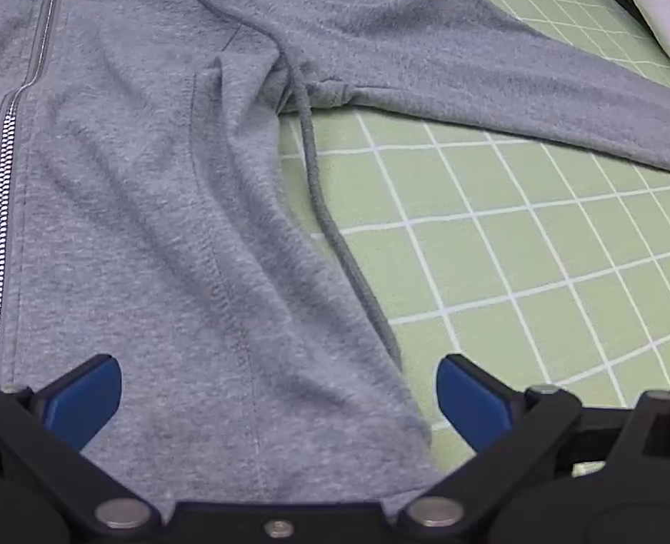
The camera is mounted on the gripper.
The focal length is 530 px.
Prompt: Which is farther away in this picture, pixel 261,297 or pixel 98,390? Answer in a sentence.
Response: That would be pixel 261,297.

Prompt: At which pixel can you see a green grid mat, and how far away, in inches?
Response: 556,274, 10 inches

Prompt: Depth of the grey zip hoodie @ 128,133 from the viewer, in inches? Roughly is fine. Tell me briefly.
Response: Estimated at 8 inches.

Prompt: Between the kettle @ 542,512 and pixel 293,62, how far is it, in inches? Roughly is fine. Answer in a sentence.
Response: I can't spot any kettle.

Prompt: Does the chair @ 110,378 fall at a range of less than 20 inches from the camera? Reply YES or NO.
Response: I can't see the chair here.

